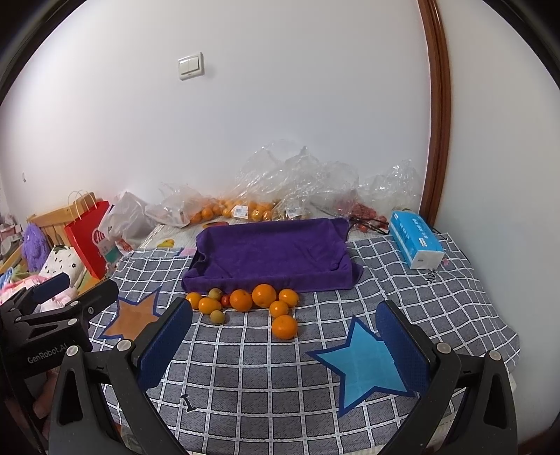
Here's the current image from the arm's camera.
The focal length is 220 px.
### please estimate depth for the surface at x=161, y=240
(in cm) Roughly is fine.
Roughly 58 cm from the viewpoint.

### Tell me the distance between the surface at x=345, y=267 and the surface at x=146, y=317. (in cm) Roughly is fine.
About 41 cm.

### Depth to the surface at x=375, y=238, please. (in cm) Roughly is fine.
Roughly 52 cm from the viewpoint.

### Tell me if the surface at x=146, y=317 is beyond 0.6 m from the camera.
no

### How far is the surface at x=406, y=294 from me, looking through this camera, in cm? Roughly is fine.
About 36 cm.

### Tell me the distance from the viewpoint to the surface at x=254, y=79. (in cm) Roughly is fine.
Roughly 51 cm from the viewpoint.

